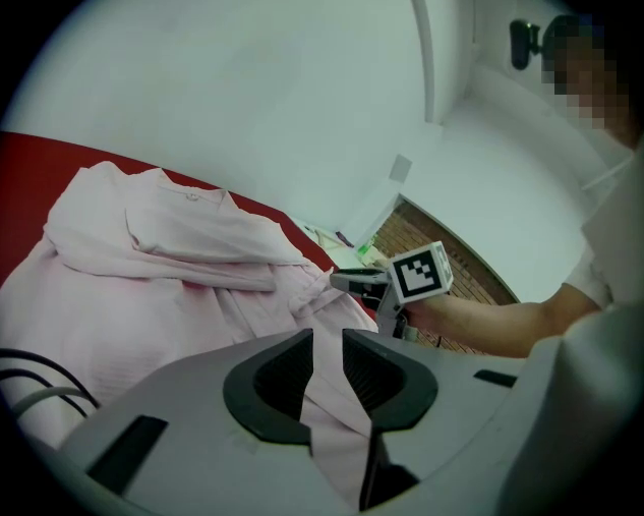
From the camera's viewpoint, the closer of point (301, 282) and point (405, 121) is point (301, 282).
distance from point (301, 282) to point (452, 213) is roughly 1390mm
The distance from the camera to point (189, 288) is 137mm.
The distance from the camera to point (389, 164) is 1098mm.
Ranking point (221, 151) and point (452, 213) by depth, the farther comes out as point (452, 213).
Looking through the camera, point (272, 243) is about 361mm away.
The estimated distance from point (272, 243) to point (221, 151) is 362mm.
The distance from point (189, 288) to point (389, 164) is 1440mm.
